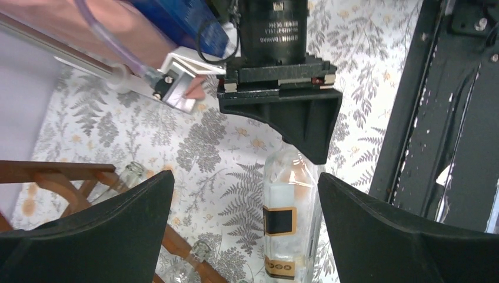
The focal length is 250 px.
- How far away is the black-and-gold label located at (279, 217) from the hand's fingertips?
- 5.4in
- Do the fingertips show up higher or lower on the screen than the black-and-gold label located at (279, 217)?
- higher
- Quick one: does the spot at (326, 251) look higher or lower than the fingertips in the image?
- lower
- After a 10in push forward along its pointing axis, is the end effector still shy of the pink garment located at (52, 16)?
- no
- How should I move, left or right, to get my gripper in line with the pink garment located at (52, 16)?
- left
